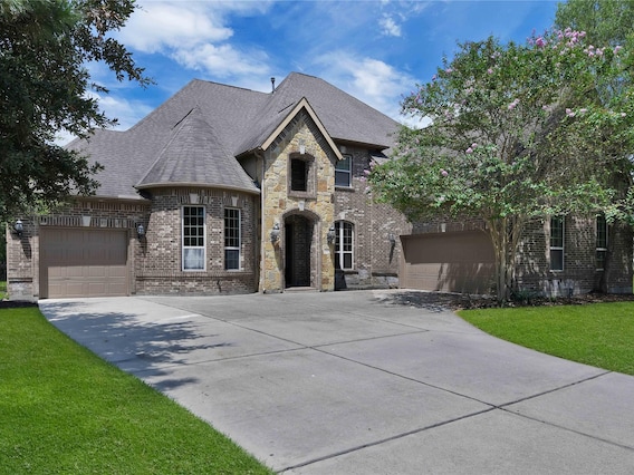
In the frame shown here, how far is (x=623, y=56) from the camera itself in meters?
13.6

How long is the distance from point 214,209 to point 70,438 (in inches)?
504

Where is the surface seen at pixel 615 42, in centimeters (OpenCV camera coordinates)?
(1186, -774, 1902)

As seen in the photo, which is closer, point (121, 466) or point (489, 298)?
point (121, 466)

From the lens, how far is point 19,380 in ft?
17.9

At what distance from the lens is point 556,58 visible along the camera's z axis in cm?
1171

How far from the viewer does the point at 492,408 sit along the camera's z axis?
5.03 meters

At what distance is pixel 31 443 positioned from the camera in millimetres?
3806

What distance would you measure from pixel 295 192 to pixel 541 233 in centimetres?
893

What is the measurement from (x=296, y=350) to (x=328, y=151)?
40.5 ft

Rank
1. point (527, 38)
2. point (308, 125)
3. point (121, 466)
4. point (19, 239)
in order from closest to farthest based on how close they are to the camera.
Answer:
point (121, 466) → point (527, 38) → point (19, 239) → point (308, 125)

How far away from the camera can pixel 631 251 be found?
19515 mm

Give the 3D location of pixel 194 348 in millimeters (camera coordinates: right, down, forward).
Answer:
(-1984, 1801, 7696)

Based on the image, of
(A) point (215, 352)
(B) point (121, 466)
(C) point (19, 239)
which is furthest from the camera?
(C) point (19, 239)

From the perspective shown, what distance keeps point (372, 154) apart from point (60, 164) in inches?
602

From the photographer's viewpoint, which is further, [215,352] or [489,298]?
[489,298]

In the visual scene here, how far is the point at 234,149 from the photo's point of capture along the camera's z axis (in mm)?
19125

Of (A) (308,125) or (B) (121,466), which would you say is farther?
(A) (308,125)

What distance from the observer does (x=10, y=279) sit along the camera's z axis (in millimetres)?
14854

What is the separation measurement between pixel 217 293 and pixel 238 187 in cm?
373

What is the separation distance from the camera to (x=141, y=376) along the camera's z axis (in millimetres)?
6002

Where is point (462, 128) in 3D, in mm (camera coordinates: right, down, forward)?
(4038, -3021, 13234)

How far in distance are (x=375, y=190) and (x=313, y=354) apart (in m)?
7.42
